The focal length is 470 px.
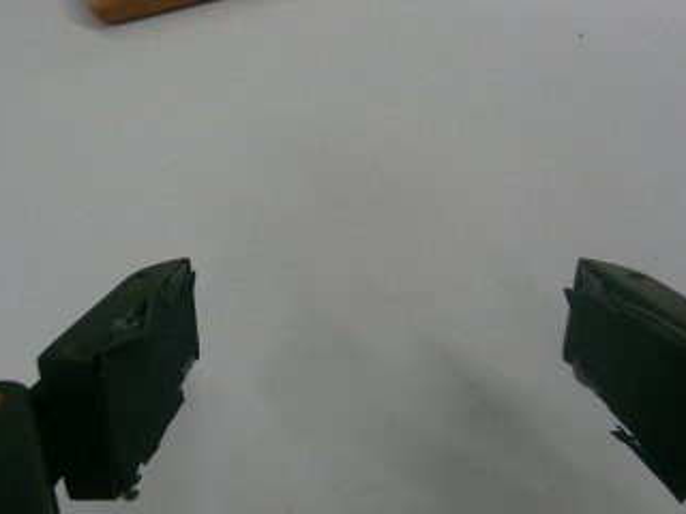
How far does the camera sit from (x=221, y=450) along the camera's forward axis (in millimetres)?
115

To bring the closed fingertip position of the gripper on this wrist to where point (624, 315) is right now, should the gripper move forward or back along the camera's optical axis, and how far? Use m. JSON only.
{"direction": "back", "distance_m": 0.039}

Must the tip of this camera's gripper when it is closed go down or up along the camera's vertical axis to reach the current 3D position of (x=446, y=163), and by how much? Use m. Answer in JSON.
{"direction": "up", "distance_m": 0.039}

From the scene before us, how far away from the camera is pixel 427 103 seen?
181mm

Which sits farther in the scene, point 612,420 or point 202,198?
point 202,198

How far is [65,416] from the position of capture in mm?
62

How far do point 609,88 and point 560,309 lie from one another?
10.7cm

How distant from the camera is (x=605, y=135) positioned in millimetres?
175

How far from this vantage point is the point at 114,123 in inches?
6.72

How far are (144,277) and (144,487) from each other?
0.194ft

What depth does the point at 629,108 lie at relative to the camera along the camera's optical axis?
0.18 m

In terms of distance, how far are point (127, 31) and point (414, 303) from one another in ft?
0.56

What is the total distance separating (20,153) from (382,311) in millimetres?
138

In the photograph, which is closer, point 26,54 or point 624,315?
point 624,315

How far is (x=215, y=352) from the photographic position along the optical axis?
0.420ft

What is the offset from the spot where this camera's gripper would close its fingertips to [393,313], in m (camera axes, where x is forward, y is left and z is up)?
(0.023, -0.006, -0.010)

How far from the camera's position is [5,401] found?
6.0 cm

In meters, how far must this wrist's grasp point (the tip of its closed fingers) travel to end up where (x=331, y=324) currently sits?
0.03

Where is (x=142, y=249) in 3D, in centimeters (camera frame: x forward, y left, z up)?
(14.3, 6.2, 0.2)

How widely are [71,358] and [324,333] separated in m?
0.08

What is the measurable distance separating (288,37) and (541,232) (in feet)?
0.43

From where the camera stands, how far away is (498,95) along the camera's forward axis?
18.5 cm

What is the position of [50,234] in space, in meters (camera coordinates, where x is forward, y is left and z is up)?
(0.145, 0.092, 0.007)

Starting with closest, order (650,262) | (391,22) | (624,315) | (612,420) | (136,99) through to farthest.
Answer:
(624,315)
(612,420)
(650,262)
(136,99)
(391,22)

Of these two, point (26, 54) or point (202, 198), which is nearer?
point (202, 198)

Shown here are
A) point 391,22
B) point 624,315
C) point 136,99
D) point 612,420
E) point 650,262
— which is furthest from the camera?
point 391,22

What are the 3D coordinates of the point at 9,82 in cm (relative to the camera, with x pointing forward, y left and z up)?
(18.0, 13.0, 6.8)
